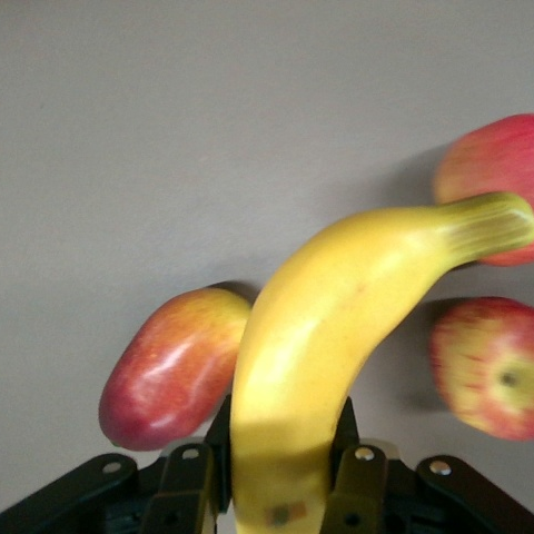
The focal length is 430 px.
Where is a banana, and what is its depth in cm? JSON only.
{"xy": [348, 286], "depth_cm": 12.0}
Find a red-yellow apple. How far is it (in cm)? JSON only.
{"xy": [170, 377], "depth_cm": 24.3}
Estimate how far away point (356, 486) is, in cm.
9.9
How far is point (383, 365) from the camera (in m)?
0.275
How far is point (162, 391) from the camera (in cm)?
24.4
